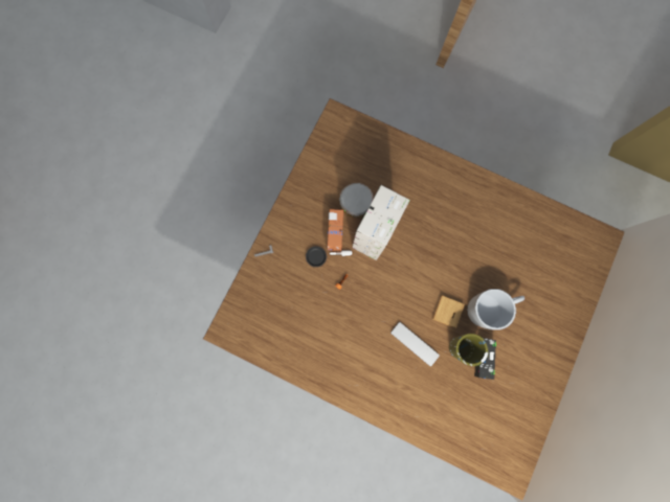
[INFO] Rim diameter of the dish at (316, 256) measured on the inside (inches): 1.9
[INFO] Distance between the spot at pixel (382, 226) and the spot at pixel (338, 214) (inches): 7.4
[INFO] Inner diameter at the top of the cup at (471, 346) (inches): 2.4
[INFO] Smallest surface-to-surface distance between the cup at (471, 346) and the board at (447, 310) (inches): 0.8
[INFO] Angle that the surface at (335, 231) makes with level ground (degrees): 0
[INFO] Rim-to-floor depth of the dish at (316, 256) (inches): 0.3
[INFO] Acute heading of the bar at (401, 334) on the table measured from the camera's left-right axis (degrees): 40
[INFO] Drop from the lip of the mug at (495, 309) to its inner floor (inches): 2.9
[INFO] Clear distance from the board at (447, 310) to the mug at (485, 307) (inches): 0.5
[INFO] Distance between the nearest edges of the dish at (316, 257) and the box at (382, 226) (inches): 2.7
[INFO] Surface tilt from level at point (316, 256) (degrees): 1
